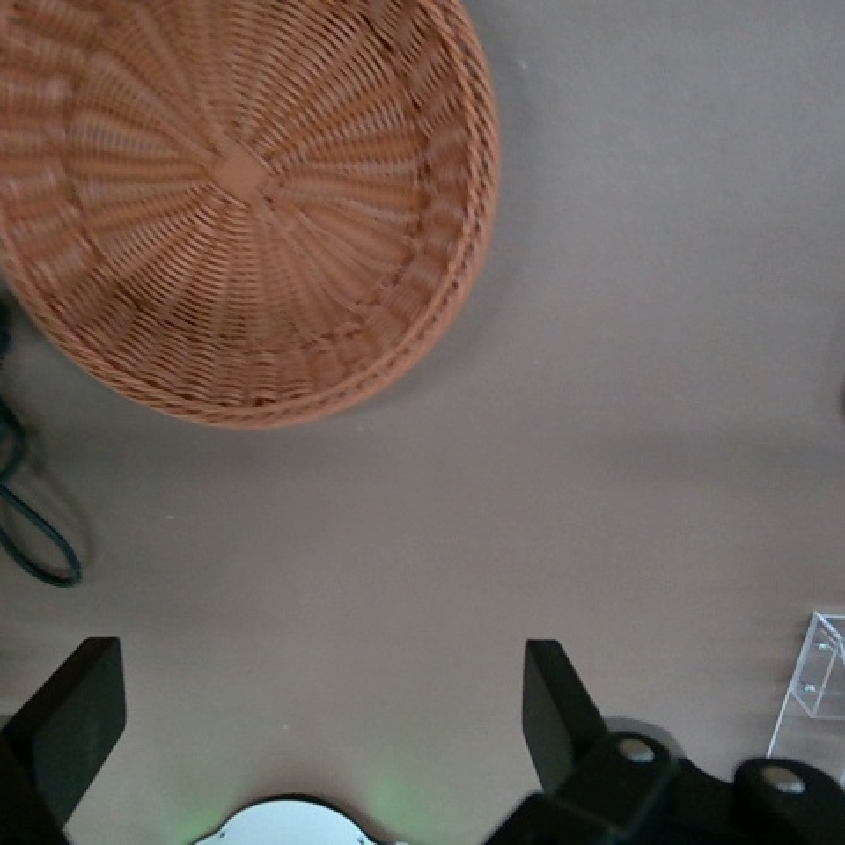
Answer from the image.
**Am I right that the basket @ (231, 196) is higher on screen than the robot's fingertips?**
yes

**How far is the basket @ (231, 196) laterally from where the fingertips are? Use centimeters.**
left 7.8 cm

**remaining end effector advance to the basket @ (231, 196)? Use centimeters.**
28.6 cm

